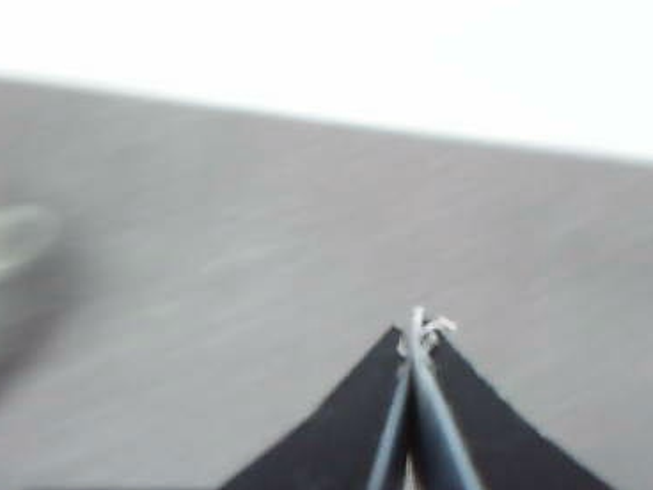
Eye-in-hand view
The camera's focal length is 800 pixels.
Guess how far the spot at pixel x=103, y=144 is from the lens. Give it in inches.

I'd estimate 32.7 inches.

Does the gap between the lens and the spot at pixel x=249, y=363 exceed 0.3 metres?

Yes.

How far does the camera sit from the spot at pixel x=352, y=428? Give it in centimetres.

Close to 9.4 centimetres.

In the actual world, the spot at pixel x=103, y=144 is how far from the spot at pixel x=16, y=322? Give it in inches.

It's about 9.7 inches.

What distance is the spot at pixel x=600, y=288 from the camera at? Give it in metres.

0.707 metres, roughly.

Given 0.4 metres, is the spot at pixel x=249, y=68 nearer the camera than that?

No.

